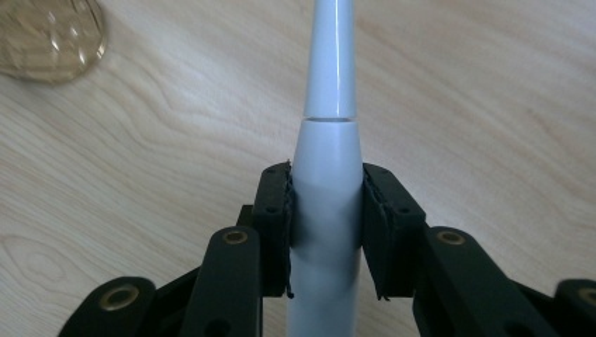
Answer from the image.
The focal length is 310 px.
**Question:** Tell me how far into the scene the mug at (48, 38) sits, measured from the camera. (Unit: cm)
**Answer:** 16 centimeters

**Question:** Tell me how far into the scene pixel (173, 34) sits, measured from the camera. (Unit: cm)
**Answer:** 19 centimeters

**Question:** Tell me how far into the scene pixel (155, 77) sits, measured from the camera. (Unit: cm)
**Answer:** 19 centimeters

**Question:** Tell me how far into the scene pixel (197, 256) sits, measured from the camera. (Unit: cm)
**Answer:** 18 centimeters

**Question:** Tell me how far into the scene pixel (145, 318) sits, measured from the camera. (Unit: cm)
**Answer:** 5 centimeters

